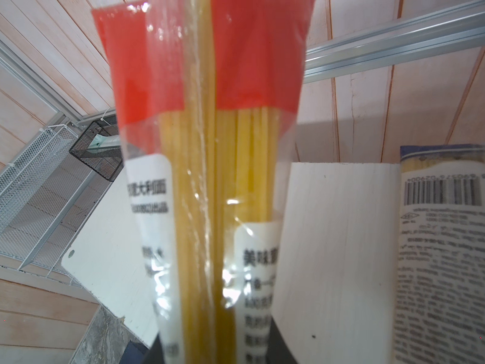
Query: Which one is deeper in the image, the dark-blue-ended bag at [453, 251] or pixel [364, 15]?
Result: Pixel [364, 15], I'd say.
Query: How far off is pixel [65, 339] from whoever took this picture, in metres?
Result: Roughly 0.601 m.
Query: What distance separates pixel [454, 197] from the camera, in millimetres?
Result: It's 132 mm away.
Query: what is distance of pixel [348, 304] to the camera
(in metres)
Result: 0.143 m.
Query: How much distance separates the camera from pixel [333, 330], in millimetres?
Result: Roughly 139 mm.
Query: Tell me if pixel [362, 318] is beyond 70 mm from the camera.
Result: Yep.
